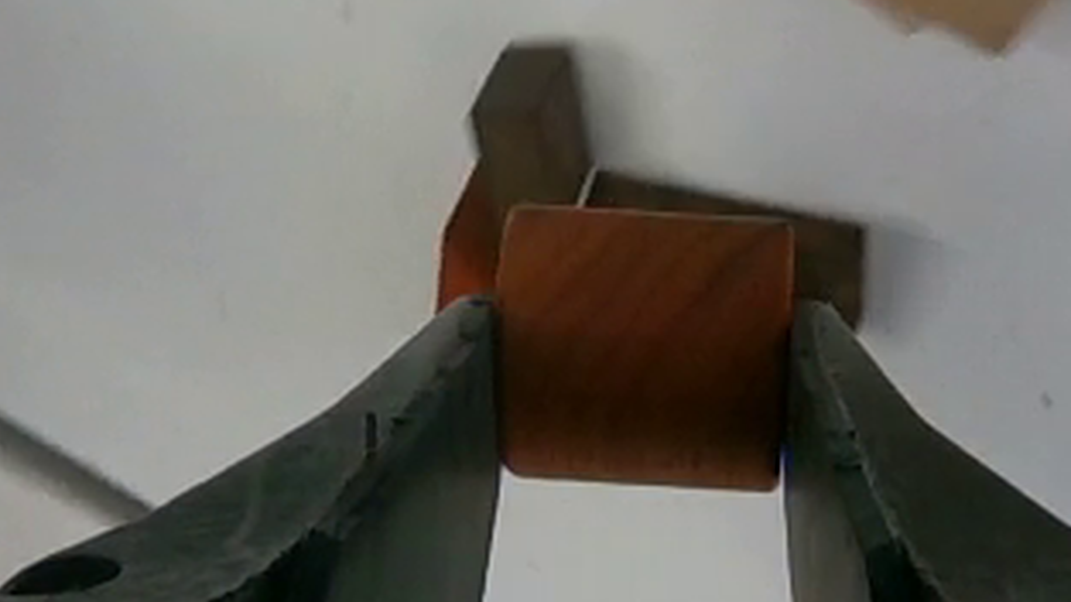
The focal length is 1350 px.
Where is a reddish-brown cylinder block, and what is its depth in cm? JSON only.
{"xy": [644, 326], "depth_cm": 13.6}
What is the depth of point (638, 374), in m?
0.136
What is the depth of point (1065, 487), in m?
0.321
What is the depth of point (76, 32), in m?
0.289
